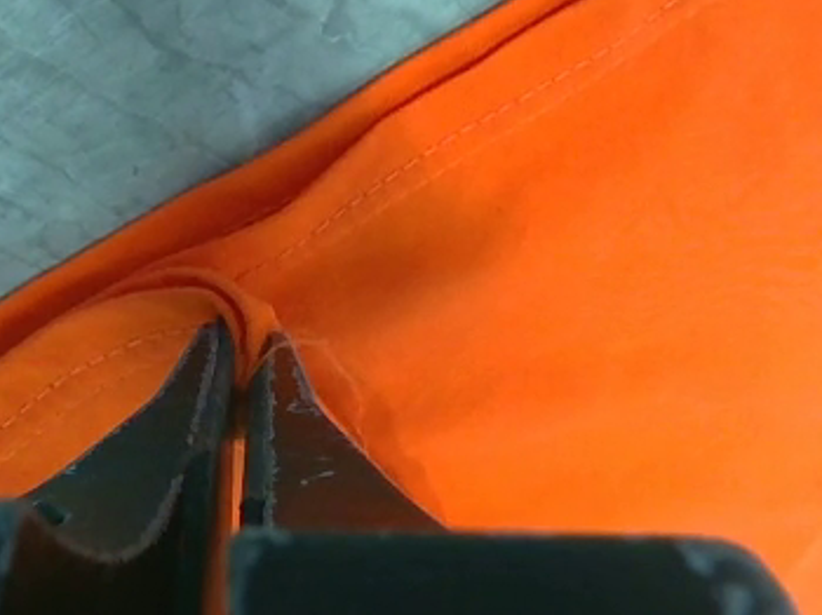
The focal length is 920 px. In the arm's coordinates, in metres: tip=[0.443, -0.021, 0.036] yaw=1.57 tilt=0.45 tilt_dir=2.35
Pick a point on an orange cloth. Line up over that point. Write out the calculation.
Orange cloth: pixel (670, 252)
Going straight down, the gripper lands at: (229, 304)
Error right in the picture ≈ 0.097 m
Error up in the picture ≈ -0.012 m (measured parallel to the ground, though from here the point appears above the landing spot)
Picture right, in the arm's axes = (cos(yaw), sin(yaw)) = (cos(1.57), sin(1.57)) = (0.001, 1.000)
Picture up, in the arm's axes = (-sin(yaw), cos(yaw)) = (-1.000, 0.001)
Move = error right × picture right + error up × picture up = 0.097 × (0.001, 1.000) + (-0.012) × (-1.000, 0.001) = (0.012, 0.097) m
New position = tip + move = (0.443, -0.021) + (0.012, 0.097) = (0.455, 0.076) m
Distance to move = √(0.012² + 0.097²) = 0.098 m
Lined up before the move (within 0.02 m)? 0.098 ≥ 0.02, so no
